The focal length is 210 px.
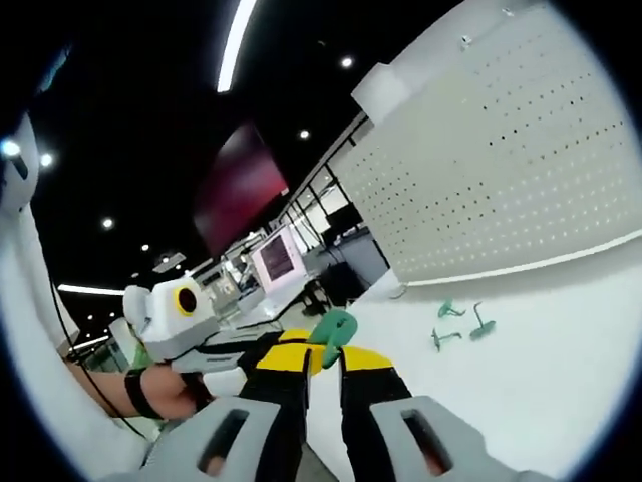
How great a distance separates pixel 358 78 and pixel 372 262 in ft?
9.112

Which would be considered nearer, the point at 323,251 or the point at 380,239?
the point at 380,239

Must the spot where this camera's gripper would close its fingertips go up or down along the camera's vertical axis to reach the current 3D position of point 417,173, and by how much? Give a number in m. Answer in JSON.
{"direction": "up", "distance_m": 0.199}

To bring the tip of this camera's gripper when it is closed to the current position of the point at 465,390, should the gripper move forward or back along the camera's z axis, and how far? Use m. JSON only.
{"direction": "forward", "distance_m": 0.039}

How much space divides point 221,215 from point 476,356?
3.188 feet

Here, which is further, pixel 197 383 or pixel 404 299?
pixel 404 299

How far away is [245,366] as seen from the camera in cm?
12.0

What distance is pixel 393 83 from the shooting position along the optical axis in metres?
1.978

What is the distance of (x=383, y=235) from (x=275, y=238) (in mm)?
512

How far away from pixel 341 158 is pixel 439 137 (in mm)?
4317

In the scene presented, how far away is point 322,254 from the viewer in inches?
121.79

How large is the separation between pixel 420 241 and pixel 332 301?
2.627 m

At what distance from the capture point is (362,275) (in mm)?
2606

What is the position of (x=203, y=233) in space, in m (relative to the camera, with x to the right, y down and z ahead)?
(-0.617, -0.075, 0.957)

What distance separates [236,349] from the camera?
0.530ft

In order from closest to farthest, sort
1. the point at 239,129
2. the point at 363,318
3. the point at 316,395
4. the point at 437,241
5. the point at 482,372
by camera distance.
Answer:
1. the point at 482,372
2. the point at 316,395
3. the point at 437,241
4. the point at 363,318
5. the point at 239,129

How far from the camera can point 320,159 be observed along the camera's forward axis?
4.647m

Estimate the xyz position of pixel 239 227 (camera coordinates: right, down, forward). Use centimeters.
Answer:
(-34.8, -8.5, 81.9)

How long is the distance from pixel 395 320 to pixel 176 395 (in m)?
0.419

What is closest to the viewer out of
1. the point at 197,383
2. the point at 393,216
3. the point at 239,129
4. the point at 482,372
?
the point at 197,383

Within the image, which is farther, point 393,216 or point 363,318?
point 363,318

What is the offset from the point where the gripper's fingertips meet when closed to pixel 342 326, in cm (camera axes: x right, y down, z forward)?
(0.1, -0.4, 0.5)

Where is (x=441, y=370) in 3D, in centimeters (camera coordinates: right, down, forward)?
(16.1, 16.7, 22.4)

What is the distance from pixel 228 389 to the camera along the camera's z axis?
0.110 m

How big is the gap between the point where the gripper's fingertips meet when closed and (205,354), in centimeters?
11.3

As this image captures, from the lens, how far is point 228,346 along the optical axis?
6.41 inches

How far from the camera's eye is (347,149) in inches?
156.46
